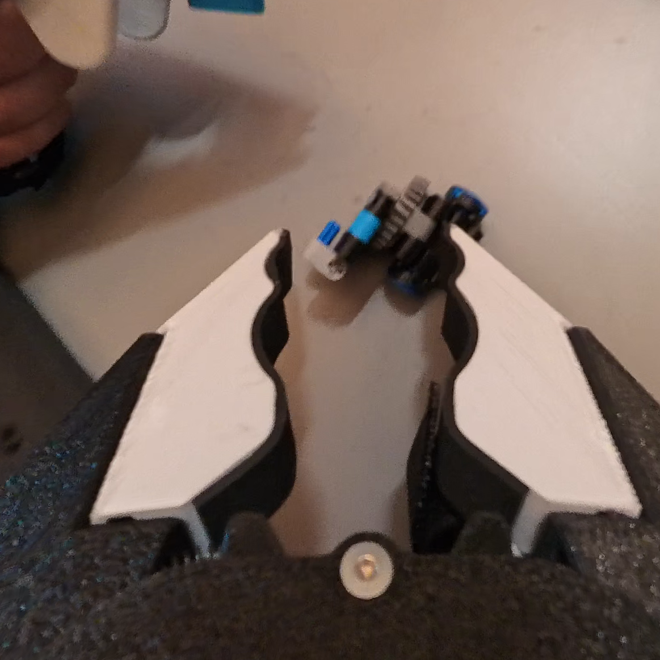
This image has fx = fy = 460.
hey which is further back, the spot at (474,319) or the spot at (484,147)
A) the spot at (474,319)
B) the spot at (484,147)
B) the spot at (484,147)

Which lies at a shorter distance from the camera: the spot at (486,165) or the spot at (289,278)?
A) the spot at (486,165)
B) the spot at (289,278)
B) the spot at (289,278)

Going by depth from the camera, is the spot at (529,405) the nearer one relative to the spot at (421,228)?
A) Yes
B) No
A) Yes

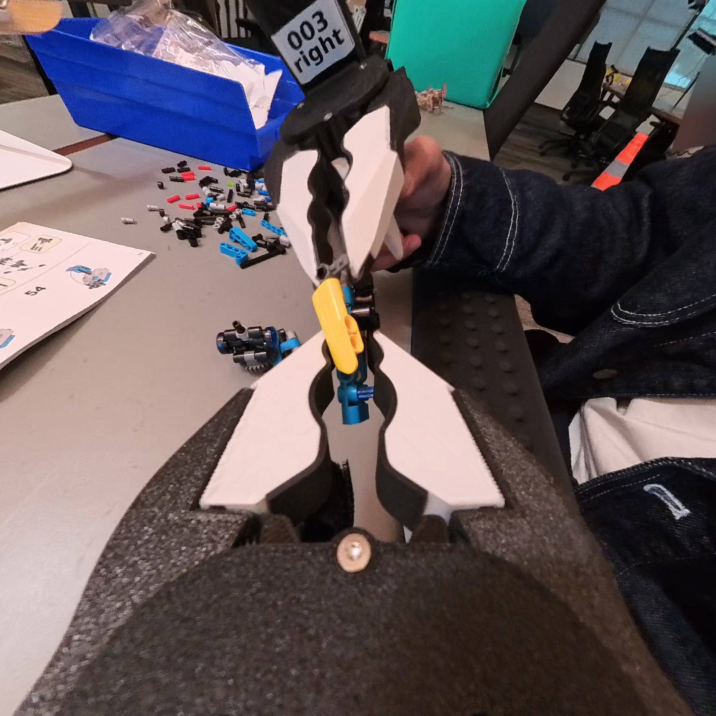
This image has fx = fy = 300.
hey which is further back, the spot at (650,32) or the spot at (347,274)
A) the spot at (347,274)
B) the spot at (650,32)
B) the spot at (650,32)

Which lies at a shorter distance from the camera: the spot at (219,103) or the spot at (710,640)?
A) the spot at (219,103)
B) the spot at (710,640)
B) the spot at (710,640)

Going by depth from the camera, is the spot at (636,125) the nearer one relative to the spot at (68,28)?
A) No
B) Yes
A) No

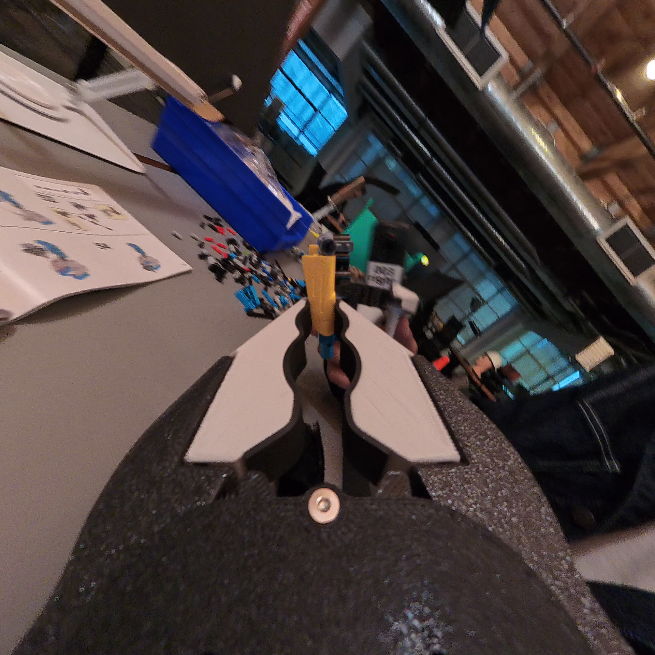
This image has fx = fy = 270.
hey which is further back, the spot at (608,330) or the spot at (89,239)
A) the spot at (608,330)
B) the spot at (89,239)
A) the spot at (608,330)

Which lies at a shorter distance from the camera: the spot at (1,89) or the spot at (401,59)?
A) the spot at (401,59)
B) the spot at (1,89)
B) the spot at (1,89)

Going by depth from the camera, is the spot at (44,48) the nearer one relative to the spot at (430,144)?
A) No
B) Yes
B) Yes

